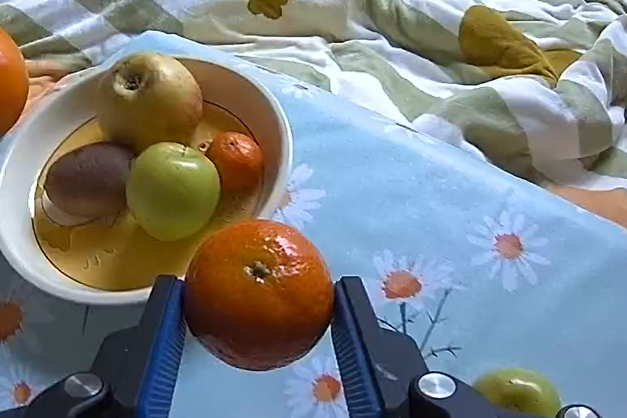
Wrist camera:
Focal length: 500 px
Judging by the image, how wide do you think the large orange at (259,287) is?
(A) 67 mm
(B) 135 mm
(C) 17 mm
(D) 34 mm
D

Looking at the green apple at (174,186), how wide is it?
(A) 98 mm
(B) 53 mm
(C) 184 mm
B

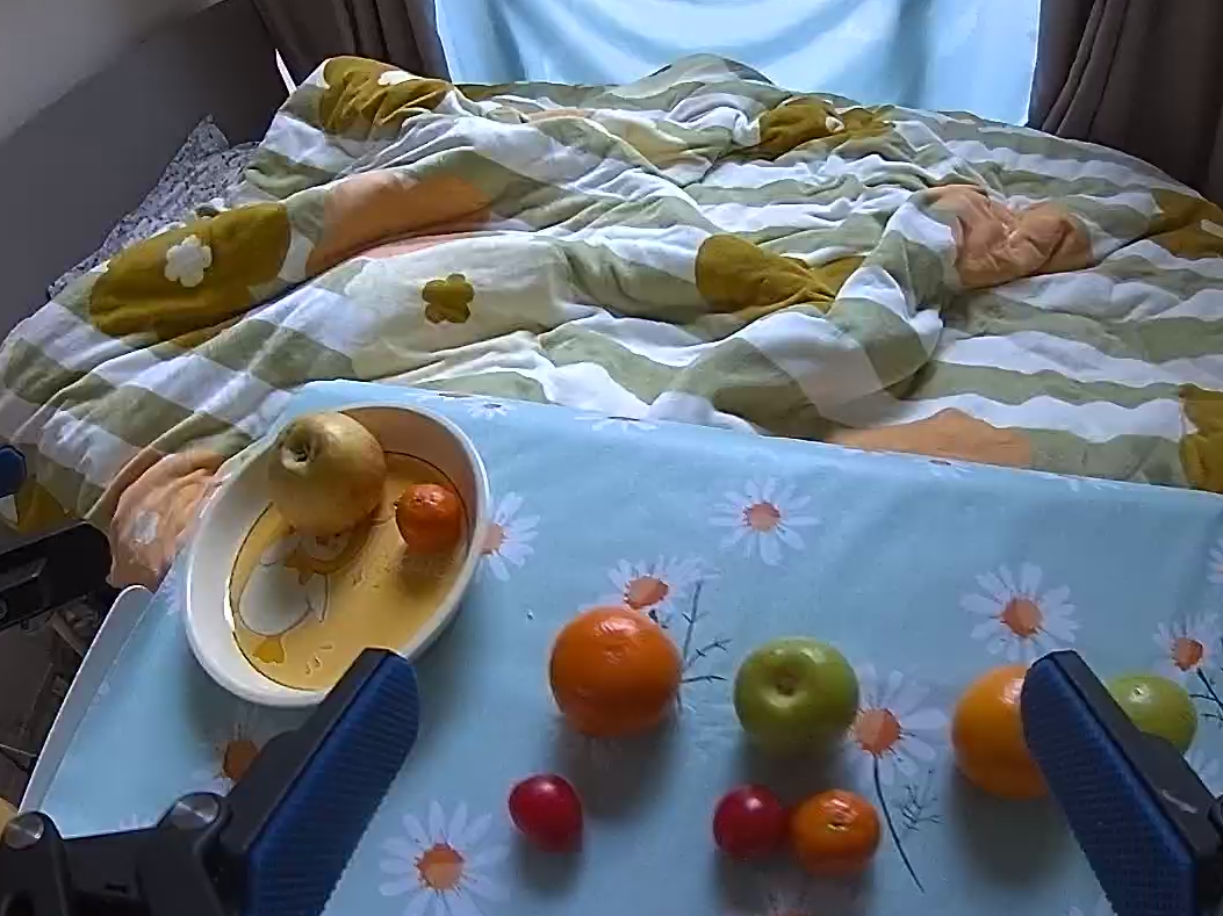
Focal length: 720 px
Judging by the image, how wide do you think the apple at (795,687) is?
(A) 50 mm
(B) 92 mm
A

Looking at the orange at (613,671), how wide is it?
(A) 95 mm
(B) 55 mm
B

